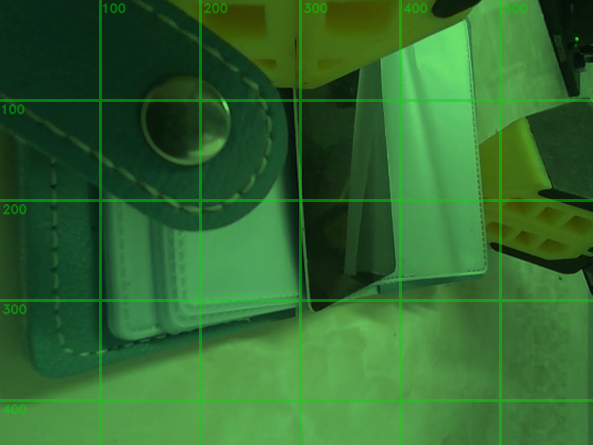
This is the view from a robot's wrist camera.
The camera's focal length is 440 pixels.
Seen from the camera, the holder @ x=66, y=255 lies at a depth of 61 millimetres.
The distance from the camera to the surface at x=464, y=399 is 204 millimetres.
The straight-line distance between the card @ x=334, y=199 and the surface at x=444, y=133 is 67 millimetres.
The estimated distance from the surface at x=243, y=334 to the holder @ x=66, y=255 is 47 millimetres.
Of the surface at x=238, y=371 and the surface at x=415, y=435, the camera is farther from the surface at x=415, y=435.
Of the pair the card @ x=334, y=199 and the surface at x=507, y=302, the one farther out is the surface at x=507, y=302.
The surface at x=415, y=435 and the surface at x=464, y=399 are 55 millimetres apart.
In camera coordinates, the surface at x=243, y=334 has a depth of 98 millimetres.
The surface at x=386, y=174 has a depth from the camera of 126 millimetres.
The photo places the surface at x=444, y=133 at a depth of 149 millimetres.
